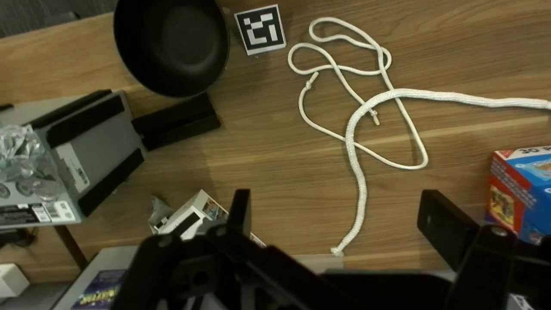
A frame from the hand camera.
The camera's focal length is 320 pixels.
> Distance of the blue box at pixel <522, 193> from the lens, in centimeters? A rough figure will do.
48 centimeters
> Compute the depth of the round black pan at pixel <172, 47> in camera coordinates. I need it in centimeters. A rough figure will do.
53 centimeters
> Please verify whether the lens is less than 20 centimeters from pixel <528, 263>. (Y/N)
Y
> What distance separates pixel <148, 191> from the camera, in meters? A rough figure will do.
0.68 meters
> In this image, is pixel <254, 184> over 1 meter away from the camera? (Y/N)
N
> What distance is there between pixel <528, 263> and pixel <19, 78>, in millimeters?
767 millimeters
